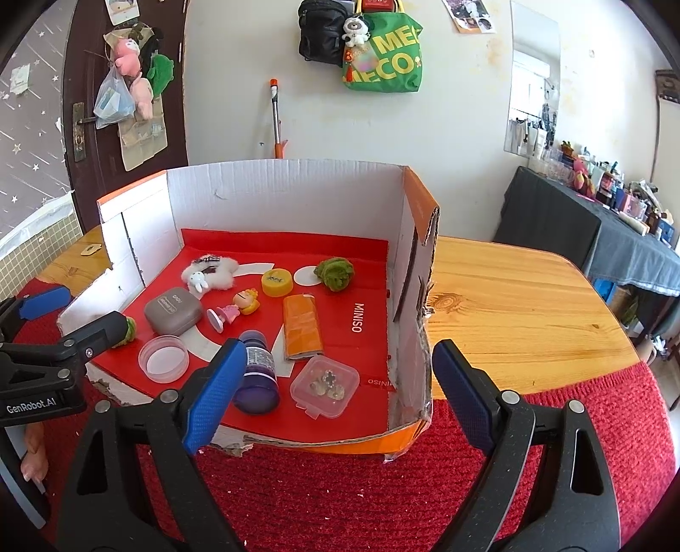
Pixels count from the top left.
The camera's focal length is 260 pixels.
**For the spot at pixel (136, 257) and the red mat seen at (340, 488), whose distance to the camera is larger?**
I'd go with the spot at pixel (136, 257).

**How far does the spot at pixel (446, 156) lie from the point of view of this shot? [millimetres]**
It's 938 millimetres away.

**How far back from the lens is the spot at pixel (245, 203)? [millimetres]**
Depth: 242 millimetres.

**What's the z-distance of the spot at pixel (329, 400) from the camera? [millimetres]**
About 136 millimetres.

